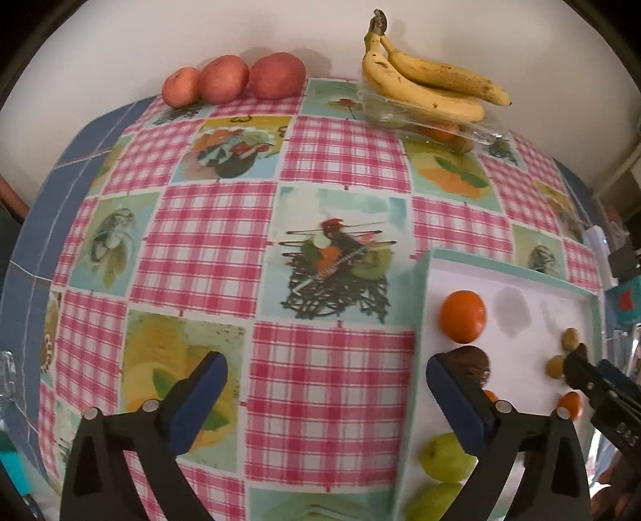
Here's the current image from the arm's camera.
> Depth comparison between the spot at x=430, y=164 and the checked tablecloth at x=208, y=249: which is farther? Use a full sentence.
Seen from the camera, of the spot at x=430, y=164 and the checked tablecloth at x=208, y=249 the further one is the spot at x=430, y=164.
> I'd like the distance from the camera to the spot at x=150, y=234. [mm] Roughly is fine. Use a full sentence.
From the viewpoint of this photo, the spot at x=150, y=234 is 188 millimetres away.
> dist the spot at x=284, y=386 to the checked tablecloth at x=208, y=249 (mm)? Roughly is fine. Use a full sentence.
Taking depth into account, the spot at x=284, y=386 and the checked tablecloth at x=208, y=249 are 124 millimetres apart.
